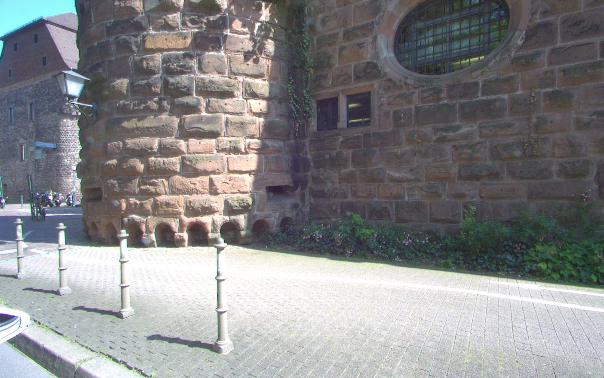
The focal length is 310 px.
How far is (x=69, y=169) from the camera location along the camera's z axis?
115 ft

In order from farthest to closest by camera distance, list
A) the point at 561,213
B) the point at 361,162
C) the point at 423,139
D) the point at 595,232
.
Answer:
the point at 361,162 > the point at 423,139 > the point at 561,213 > the point at 595,232

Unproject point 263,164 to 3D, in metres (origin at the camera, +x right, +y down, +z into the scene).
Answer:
(-0.91, -0.69, 7.23)

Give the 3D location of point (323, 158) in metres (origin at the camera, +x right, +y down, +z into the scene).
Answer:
(0.54, -0.87, 7.86)

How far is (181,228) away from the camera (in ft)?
22.2

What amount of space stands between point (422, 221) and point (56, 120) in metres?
42.9

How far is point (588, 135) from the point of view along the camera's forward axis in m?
5.30

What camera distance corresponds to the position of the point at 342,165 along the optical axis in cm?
761

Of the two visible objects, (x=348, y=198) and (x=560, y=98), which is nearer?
(x=560, y=98)

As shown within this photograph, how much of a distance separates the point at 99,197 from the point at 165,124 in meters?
3.06

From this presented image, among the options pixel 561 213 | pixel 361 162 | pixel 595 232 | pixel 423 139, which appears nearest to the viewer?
pixel 595 232

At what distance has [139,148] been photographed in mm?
6753

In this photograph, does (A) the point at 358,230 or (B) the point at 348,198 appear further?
(B) the point at 348,198

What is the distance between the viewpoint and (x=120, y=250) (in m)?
6.65

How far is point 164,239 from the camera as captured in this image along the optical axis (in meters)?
7.18

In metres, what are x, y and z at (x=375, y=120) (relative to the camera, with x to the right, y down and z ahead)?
(1.71, -1.66, 7.20)

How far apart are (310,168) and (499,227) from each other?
14.7 feet

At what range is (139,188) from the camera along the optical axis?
6.82 metres

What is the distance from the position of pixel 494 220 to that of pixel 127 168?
7741 mm

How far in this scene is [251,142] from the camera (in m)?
7.07

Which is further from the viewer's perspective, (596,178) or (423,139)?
(423,139)

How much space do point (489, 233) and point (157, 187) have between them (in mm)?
6531

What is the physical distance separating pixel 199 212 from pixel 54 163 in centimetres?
3946
